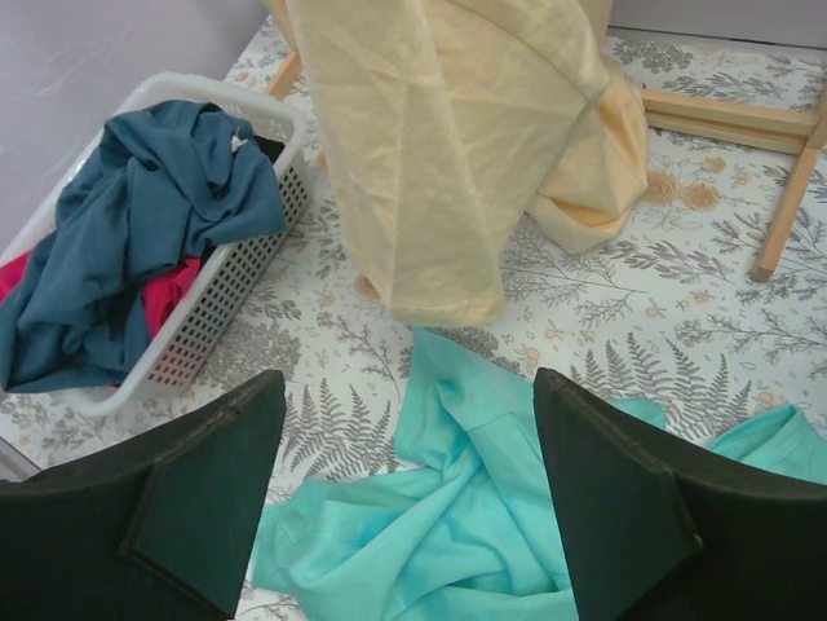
The basket near (168, 368) stays where it is. Does the teal garment near (452, 540) need to move up or down in the image to get there?
Up
Quick one: in the image, is the teal garment near (452, 540) right of the basket near (168, 368) or left of it?
Right
Would the gripper's fingertips stop short of the basket near (168, 368) on a forward move of 9 cm? Write 1 for yes and 0 for no.
1
